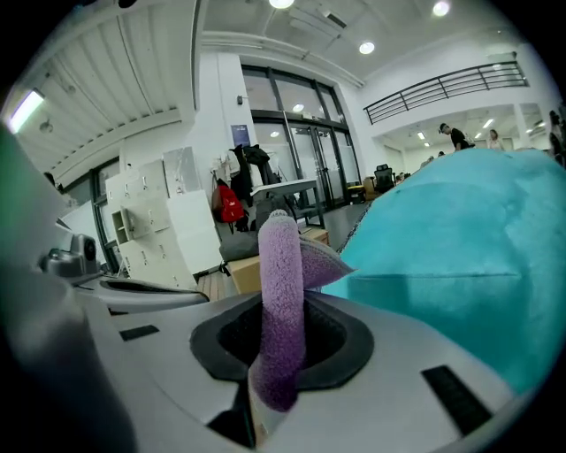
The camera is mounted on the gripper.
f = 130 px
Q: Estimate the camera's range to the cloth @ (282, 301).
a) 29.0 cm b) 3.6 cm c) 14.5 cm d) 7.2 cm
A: d
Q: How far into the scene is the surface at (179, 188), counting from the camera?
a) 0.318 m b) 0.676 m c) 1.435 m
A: c
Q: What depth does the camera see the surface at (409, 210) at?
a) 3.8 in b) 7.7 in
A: b
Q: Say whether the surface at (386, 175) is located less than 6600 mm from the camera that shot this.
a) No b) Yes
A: b
